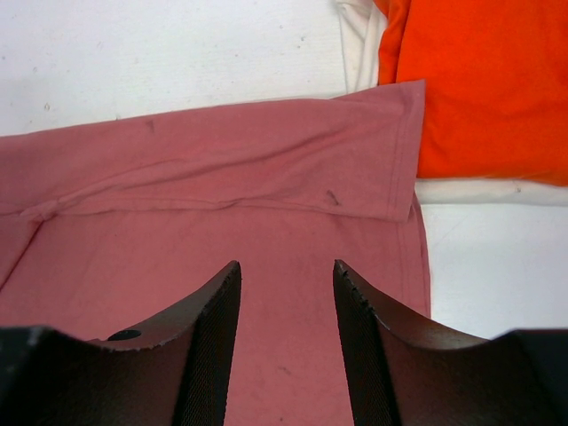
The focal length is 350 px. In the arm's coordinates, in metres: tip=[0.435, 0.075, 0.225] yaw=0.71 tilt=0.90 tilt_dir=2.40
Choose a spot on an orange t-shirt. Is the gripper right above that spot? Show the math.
Orange t-shirt: pixel (490, 58)
Going straight down, the gripper lands at: (320, 240)
Gap right in the image ≈ 0.144 m
Gap up in the image ≈ 0.154 m
Image right, in the arm's axes = (cos(yaw), sin(yaw)) = (cos(0.71), sin(0.71)) = (0.758, 0.652)
Image up, in the arm's axes = (-sin(yaw), cos(yaw)) = (-0.652, 0.758)
Move = gap right × image right + gap up × image up = 0.144 × (0.758, 0.652) + 0.154 × (-0.652, 0.758) = (0.009, 0.211) m
New position = tip + move = (0.435, 0.075) + (0.009, 0.211) = (0.444, 0.286) m
Distance to move = √(0.009² + 0.211²) = 0.211 m
Lined up (within 0.02 m)? 0.211 ≥ 0.02, so no
